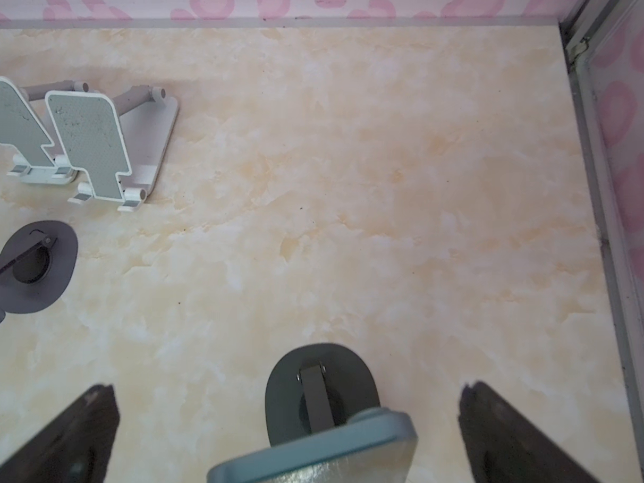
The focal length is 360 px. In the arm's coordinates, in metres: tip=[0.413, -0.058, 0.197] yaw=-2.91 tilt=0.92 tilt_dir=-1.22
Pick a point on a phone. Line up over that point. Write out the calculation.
Phone: at (316, 468)
Going straight down, the gripper lands at: (317, 390)
Error right in the image ≈ 0.007 m
Error up in the image ≈ -0.018 m
Image right, in the arm's axes = (cos(yaw), sin(yaw)) = (cos(-2.91), sin(-2.91)) = (-0.973, -0.230)
Image up, in the arm's axes = (-sin(yaw), cos(yaw)) = (0.230, -0.973)
Move = error right × image right + error up × image up = 0.007 × (-0.973, -0.230) + (-0.018) × (0.230, -0.973) = (-0.011, 0.016) m
Target = tip + move = (0.413, -0.058) + (-0.011, 0.016) = (0.402, -0.042) m
Distance to move = √((-0.011)² + 0.016²) = 0.019 m
Already lined up (within 0.02 m)? 0.019 < 0.02, so yes
